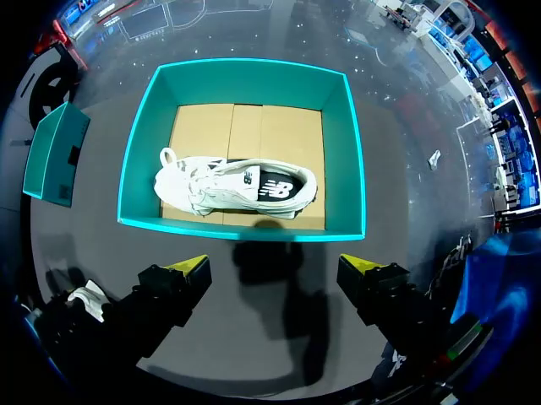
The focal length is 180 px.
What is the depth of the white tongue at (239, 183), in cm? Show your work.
True span ≈ 5.9 cm
Edge pixels: (219, 183), (259, 183)
Apparent span = 259 - 219 = 40 px
Depth = focal length * true span / apparent span = 180 * 5.9 / 40 = 26.6 cm
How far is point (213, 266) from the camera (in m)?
0.327
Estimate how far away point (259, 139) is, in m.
0.372
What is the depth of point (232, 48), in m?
0.408
